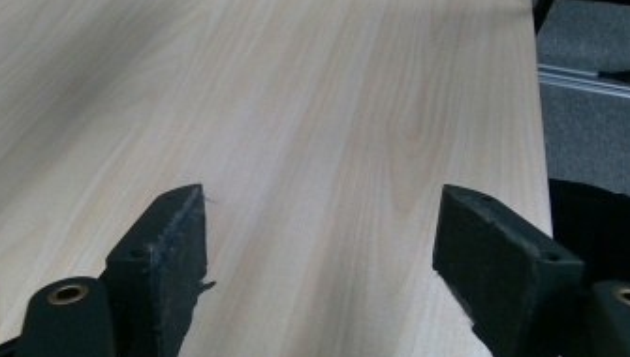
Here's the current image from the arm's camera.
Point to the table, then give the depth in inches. (x=535, y=85), 11 inches
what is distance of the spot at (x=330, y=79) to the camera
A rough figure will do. roughly 11 inches
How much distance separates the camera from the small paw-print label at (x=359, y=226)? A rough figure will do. not in this picture
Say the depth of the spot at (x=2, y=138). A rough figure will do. roughly 9 inches
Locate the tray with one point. not in the image
